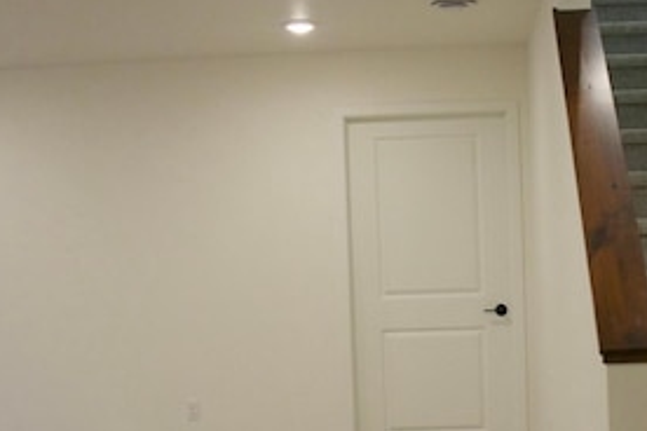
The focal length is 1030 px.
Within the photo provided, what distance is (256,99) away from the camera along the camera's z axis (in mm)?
5565

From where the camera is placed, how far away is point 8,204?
5816mm

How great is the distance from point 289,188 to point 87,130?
1.15 m

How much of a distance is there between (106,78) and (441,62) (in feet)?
5.92

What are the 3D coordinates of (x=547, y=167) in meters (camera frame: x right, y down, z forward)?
(0.90, -0.19, 4.10)

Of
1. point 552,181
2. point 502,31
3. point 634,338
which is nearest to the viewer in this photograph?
point 634,338

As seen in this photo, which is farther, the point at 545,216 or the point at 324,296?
the point at 324,296

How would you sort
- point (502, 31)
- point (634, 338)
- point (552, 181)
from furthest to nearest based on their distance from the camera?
point (502, 31)
point (552, 181)
point (634, 338)

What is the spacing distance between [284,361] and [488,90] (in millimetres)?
1795

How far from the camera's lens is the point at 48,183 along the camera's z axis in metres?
5.77

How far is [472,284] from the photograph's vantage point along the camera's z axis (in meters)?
5.43

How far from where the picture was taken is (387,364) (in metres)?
5.49

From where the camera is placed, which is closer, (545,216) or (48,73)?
(545,216)

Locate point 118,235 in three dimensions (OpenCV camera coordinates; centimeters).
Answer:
(-110, 12, 569)

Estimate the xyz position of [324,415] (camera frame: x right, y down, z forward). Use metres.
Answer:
(0.01, 1.07, 5.45)

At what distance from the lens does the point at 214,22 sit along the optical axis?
4.72 m

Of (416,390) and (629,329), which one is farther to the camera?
(416,390)

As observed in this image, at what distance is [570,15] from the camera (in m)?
3.45

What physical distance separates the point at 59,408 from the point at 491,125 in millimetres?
2808

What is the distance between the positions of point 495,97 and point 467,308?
3.66 feet

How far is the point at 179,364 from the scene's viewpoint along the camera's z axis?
560cm

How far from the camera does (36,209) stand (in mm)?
5781

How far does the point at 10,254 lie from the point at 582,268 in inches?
149
